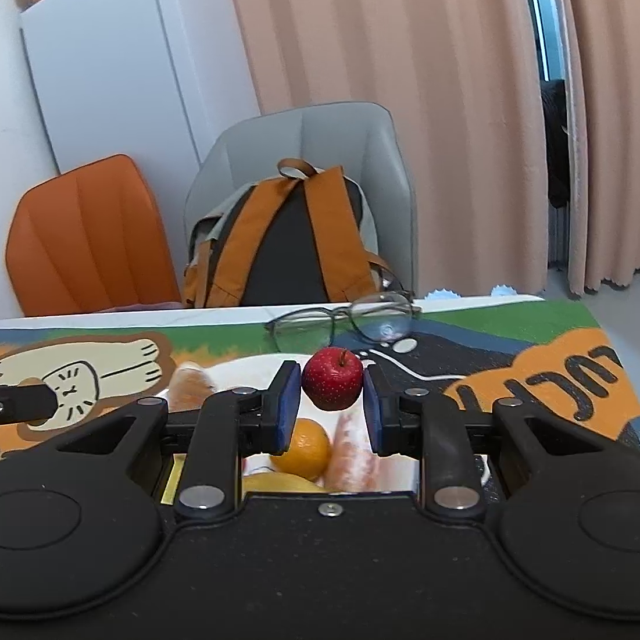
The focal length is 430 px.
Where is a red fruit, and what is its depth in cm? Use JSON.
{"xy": [332, 376], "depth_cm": 12.3}
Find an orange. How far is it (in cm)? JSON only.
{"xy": [306, 457], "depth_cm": 22.9}
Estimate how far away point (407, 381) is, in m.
0.32
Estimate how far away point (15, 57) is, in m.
0.91
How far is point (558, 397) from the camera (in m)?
0.27
